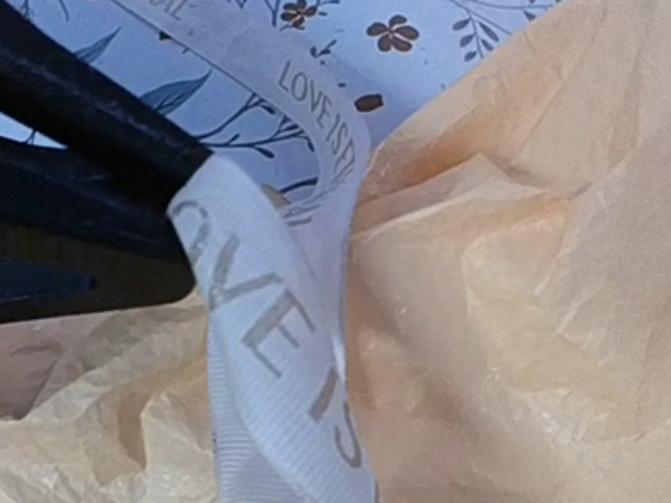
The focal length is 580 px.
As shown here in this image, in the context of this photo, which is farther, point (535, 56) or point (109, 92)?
point (535, 56)

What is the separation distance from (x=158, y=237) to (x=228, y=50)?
5.72 inches

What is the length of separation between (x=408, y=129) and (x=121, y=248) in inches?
4.08

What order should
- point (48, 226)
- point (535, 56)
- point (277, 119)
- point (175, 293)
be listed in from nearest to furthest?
point (48, 226) < point (175, 293) < point (535, 56) < point (277, 119)

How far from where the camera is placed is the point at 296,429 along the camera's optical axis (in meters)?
0.067

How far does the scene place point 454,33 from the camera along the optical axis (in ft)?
0.629

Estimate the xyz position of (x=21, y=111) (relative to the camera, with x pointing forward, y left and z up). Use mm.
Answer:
(69, 42, 20)

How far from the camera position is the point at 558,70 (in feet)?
0.540

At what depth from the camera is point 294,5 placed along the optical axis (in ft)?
0.661

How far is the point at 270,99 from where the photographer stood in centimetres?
19.2

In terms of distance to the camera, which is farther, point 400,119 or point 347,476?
point 400,119

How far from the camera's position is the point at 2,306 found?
77mm

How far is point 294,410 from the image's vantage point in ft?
0.222

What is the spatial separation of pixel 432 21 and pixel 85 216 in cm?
16.3

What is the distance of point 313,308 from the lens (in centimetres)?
7.5

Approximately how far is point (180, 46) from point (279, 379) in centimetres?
17.2

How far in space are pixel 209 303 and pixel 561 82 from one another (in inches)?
5.44

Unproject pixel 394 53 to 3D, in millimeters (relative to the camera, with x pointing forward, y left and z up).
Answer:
(192, -21, 68)

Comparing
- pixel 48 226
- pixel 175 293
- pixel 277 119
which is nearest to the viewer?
pixel 48 226

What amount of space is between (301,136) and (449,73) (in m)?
0.055

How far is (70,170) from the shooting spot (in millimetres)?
68

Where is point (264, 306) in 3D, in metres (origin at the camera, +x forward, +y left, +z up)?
(0.070, 0.009, -0.007)

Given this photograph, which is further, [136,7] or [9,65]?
[136,7]
